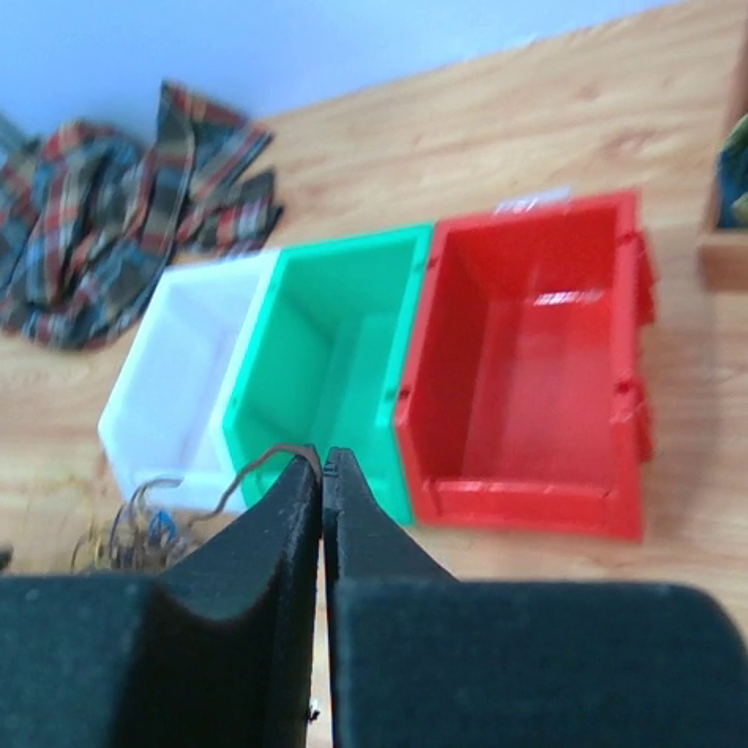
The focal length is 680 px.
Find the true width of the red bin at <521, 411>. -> 11.9 centimetres
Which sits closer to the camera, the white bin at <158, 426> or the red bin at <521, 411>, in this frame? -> the red bin
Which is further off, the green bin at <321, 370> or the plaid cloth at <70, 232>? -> the plaid cloth
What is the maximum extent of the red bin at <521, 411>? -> 17.9 centimetres
